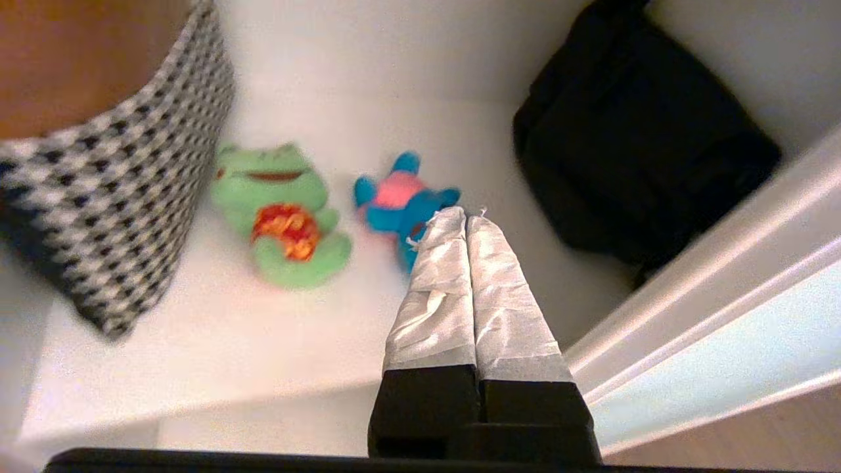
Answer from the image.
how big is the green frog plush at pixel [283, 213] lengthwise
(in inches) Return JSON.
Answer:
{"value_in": 7.4}
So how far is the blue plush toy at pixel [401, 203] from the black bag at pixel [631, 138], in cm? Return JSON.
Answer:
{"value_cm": 33.7}
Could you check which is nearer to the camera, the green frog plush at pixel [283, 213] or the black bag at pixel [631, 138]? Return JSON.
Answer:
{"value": "green frog plush"}
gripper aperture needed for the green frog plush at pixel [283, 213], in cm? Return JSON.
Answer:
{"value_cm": 11.1}
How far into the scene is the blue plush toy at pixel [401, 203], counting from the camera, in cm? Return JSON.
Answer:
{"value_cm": 52.0}
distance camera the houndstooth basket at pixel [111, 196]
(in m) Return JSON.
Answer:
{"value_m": 0.313}
